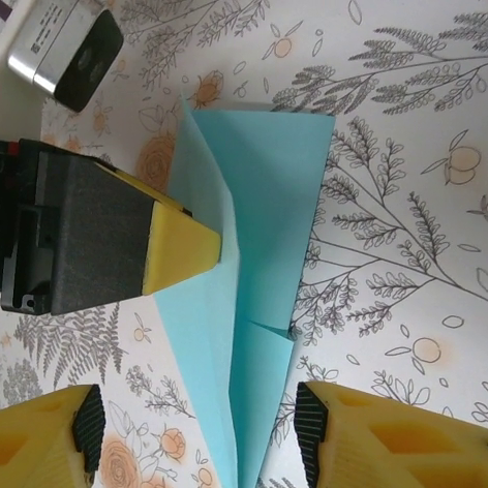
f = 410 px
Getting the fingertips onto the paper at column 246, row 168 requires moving 0.03 metres right, 0.02 metres up and 0.13 metres forward.
